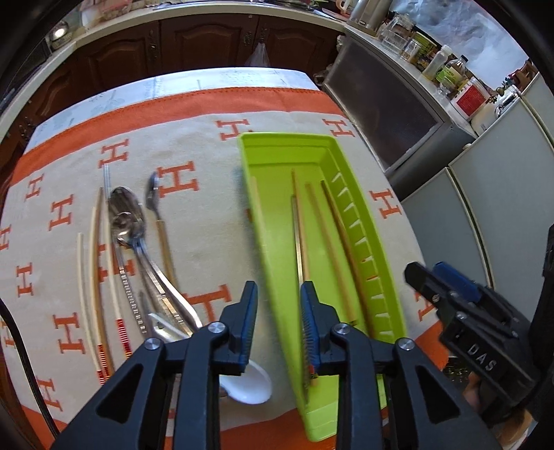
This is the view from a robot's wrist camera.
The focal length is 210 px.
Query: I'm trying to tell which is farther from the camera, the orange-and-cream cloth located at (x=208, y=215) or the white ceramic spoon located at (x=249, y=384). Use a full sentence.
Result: When the orange-and-cream cloth located at (x=208, y=215) and the white ceramic spoon located at (x=249, y=384) are compared by camera distance, the farther is the orange-and-cream cloth.
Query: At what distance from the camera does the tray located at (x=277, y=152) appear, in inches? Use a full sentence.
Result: The tray located at (x=277, y=152) lies at roughly 9.3 inches from the camera.
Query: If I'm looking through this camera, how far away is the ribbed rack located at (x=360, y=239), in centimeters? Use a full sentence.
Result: From the viewpoint of this photo, the ribbed rack located at (x=360, y=239) is 21.4 centimeters away.
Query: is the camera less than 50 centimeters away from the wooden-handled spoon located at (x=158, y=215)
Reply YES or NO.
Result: YES
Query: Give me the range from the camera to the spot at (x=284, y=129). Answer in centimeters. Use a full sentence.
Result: The z-distance from the camera to the spot at (x=284, y=129) is 28.3 centimeters.
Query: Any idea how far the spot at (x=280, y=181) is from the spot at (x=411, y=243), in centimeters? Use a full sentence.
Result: As the crow flies, the spot at (x=280, y=181) to the spot at (x=411, y=243) is 20.5 centimeters.
